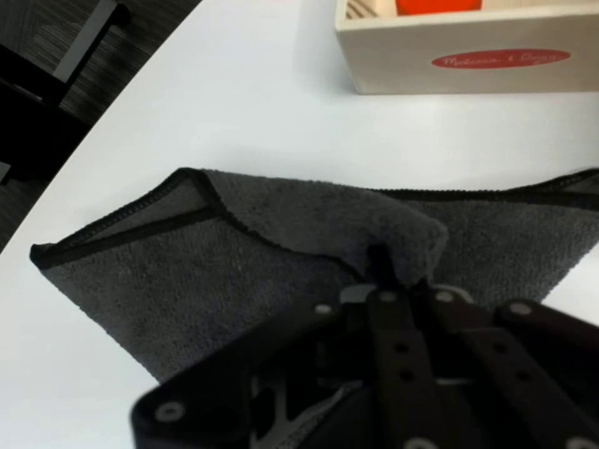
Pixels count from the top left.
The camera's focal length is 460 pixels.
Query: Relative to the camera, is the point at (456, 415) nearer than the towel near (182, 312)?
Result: Yep.
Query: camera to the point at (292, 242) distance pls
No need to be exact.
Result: 188 millimetres.
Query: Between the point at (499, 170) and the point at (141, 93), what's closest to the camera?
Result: The point at (499, 170).
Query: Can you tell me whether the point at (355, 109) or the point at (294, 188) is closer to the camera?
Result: The point at (294, 188).
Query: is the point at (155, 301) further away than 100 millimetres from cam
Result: Yep.
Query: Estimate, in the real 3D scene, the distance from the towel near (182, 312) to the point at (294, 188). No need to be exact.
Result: 78 millimetres.
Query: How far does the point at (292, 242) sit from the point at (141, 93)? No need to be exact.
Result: 172 millimetres.
